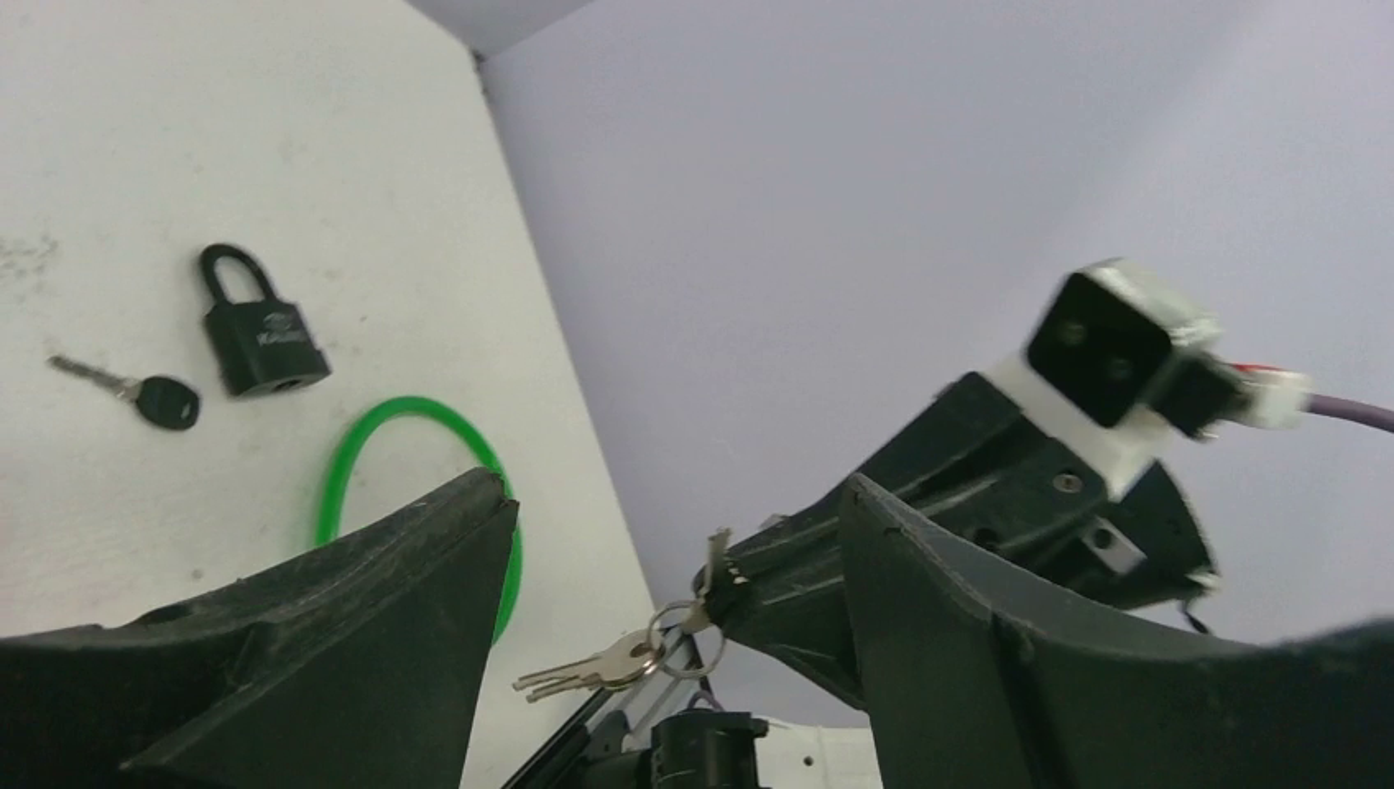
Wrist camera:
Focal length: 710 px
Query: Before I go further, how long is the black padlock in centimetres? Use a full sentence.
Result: Physically, the black padlock is about 9.3cm in length.
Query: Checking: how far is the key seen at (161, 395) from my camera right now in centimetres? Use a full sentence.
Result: The key seen at (161, 395) is at a depth of 34.5cm.
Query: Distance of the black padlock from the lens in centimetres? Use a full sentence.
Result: The photo places the black padlock at a depth of 38.6cm.
